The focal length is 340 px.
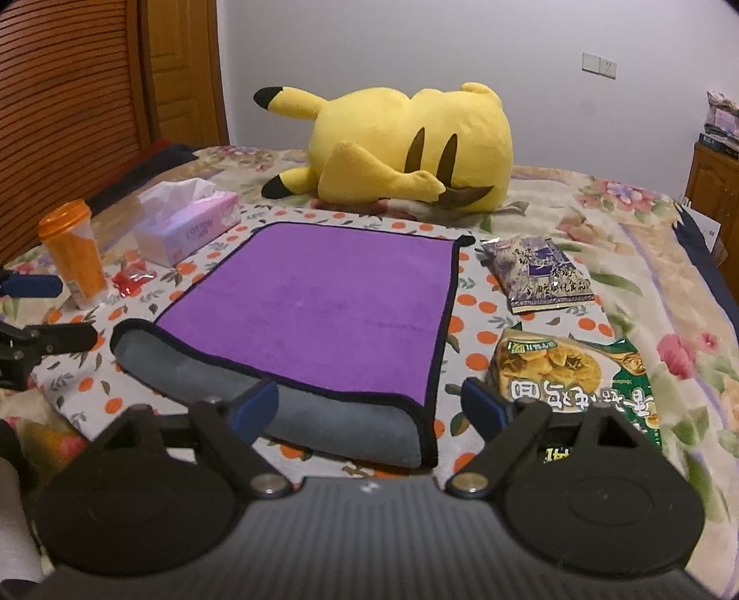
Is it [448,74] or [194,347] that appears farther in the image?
[448,74]

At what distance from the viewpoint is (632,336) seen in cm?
30.9

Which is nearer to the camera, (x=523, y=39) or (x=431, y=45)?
(x=523, y=39)

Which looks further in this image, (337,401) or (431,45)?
(431,45)

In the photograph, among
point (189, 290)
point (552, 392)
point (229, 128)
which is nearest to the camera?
point (552, 392)

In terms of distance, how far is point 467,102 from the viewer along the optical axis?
49.4cm

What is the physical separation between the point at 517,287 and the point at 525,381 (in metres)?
0.155

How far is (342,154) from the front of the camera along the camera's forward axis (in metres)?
0.490

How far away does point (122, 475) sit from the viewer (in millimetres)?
48

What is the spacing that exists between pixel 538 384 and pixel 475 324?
0.120 meters

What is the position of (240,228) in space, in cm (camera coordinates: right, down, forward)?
(-21.0, -11.9, 51.6)

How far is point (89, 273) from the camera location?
0.330 m

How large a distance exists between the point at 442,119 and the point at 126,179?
31.31 inches

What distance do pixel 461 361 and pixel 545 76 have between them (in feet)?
4.979

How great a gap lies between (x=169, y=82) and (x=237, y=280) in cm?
161.9

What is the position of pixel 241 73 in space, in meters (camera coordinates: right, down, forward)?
(-0.738, -1.307, 1.533)

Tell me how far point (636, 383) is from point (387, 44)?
5.447 feet

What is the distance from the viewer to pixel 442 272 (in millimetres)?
393

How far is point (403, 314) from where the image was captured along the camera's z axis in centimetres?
33.3

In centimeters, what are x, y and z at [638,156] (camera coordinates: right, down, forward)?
(127.0, -69.4, 114.0)

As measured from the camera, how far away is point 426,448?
19.3 centimetres

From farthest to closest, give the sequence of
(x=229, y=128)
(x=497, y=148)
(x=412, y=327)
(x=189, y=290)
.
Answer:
(x=229, y=128) → (x=497, y=148) → (x=189, y=290) → (x=412, y=327)

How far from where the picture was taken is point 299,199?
2.118 ft
